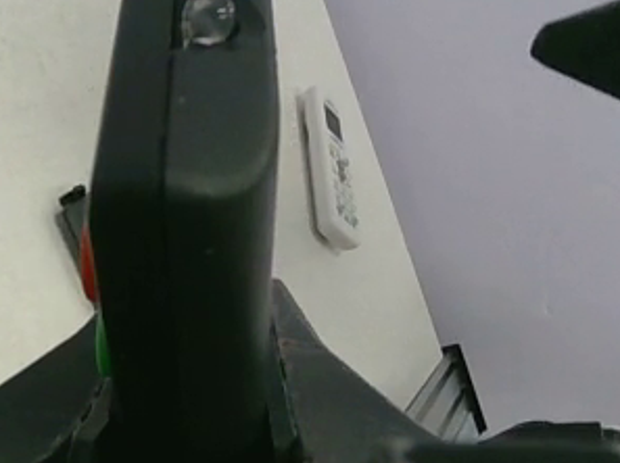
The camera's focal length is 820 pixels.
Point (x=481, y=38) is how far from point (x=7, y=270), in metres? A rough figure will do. 0.60 metres
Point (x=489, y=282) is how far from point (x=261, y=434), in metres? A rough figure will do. 0.78 metres
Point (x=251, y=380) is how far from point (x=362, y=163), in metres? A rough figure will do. 0.70 metres
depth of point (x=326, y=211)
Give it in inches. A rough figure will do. 24 inches
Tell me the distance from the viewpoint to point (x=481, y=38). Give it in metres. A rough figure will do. 0.80 metres
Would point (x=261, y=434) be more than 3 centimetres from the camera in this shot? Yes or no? yes
